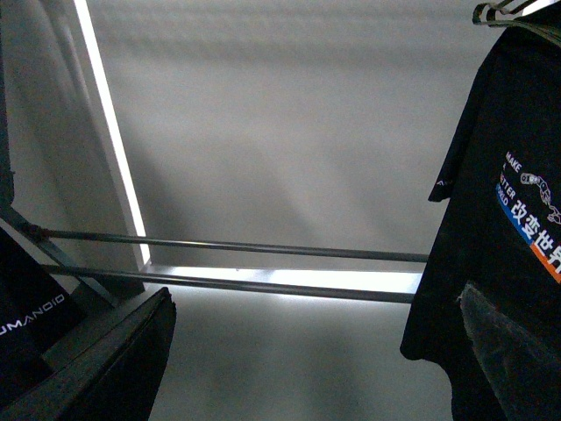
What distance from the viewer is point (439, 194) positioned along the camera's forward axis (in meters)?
0.716

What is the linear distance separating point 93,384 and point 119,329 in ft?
0.047

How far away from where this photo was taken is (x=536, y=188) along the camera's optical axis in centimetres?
51.5

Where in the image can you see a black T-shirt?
(500,263)

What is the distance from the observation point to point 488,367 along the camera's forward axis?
0.088m

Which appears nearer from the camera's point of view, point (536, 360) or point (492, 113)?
point (536, 360)

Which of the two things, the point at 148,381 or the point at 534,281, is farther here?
the point at 534,281

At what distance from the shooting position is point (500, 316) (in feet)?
0.270

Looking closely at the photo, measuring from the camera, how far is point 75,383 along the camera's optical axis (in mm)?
65

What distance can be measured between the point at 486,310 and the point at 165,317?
3.27 inches

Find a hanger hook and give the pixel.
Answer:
[508,10]

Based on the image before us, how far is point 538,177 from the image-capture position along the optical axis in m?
0.509

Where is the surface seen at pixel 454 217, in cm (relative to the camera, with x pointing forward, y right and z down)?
(70.6, 35.3, 0.5)

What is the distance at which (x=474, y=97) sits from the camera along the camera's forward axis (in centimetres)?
61.1

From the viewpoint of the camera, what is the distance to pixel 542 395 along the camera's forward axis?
7.2 cm

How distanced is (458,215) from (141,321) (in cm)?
72.9

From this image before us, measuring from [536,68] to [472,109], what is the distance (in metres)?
0.129

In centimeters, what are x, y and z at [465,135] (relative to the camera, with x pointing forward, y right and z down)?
(64.2, 34.3, -14.7)

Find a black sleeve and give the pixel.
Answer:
[26,307]
